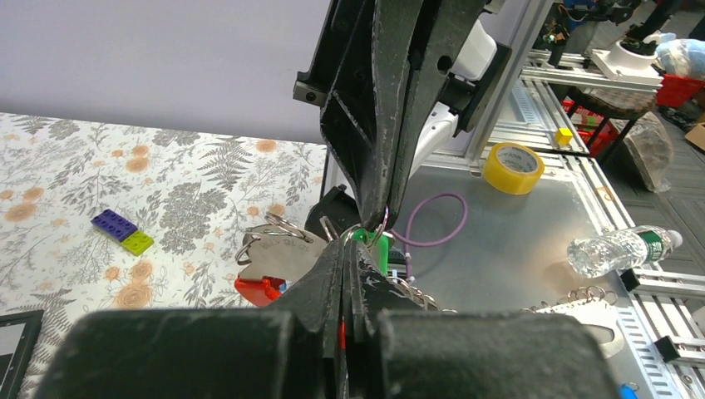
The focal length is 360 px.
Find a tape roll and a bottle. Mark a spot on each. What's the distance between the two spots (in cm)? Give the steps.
Tape roll: pixel (513, 168), depth ≈ 71.9 cm
Bottle: pixel (619, 249), depth ≈ 55.1 cm
Offset in the image plane ≈ 17.1 cm
Depth offset = 71.9 - 55.1 = 16.8 cm
Straight-line distance = √(offset in the image plane² + depth offset²) = √(17.1² + 16.8²) = 24.0 cm
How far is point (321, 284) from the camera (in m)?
0.094
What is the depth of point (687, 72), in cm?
244.1
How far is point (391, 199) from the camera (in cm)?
15.4
